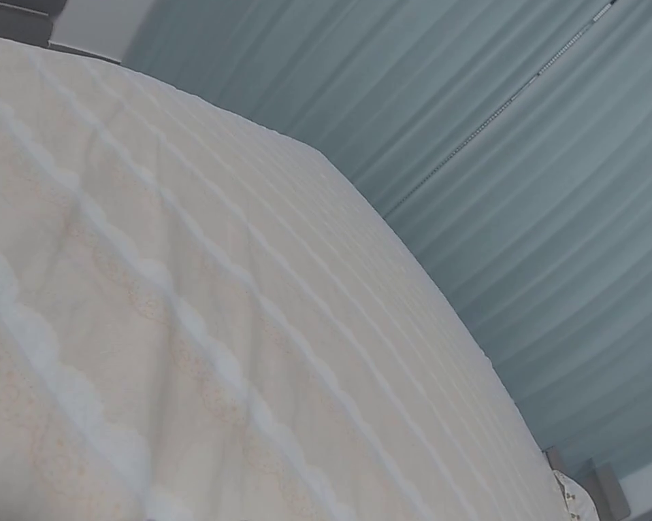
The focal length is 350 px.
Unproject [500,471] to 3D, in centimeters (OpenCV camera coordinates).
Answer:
(29.4, 29.8, 49.3)

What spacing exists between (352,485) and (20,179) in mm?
252

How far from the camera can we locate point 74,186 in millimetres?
170

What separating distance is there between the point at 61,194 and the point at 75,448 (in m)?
0.141

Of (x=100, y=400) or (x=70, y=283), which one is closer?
(x=100, y=400)

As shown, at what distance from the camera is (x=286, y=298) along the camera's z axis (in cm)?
26.9

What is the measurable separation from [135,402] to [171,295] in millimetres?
70

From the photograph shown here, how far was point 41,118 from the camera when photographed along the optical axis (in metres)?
0.194

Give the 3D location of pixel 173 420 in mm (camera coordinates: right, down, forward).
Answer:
(-56, 61, 118)

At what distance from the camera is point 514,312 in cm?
148.6

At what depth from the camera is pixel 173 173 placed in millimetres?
276

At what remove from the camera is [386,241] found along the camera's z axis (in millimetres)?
920

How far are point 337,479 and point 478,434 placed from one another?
1.344ft

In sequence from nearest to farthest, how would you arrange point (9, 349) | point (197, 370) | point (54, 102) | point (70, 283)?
point (9, 349), point (70, 283), point (197, 370), point (54, 102)

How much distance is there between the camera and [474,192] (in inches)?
57.48

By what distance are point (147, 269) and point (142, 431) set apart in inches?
3.58

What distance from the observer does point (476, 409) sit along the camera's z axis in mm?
580

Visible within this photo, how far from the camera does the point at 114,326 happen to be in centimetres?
12.6

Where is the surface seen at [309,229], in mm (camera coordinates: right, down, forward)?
(-20, -38, 452)

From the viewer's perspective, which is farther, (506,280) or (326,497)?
(506,280)

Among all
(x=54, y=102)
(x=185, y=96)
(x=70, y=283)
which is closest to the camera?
(x=70, y=283)

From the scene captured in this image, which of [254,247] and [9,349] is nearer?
[9,349]

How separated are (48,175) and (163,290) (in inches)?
3.82
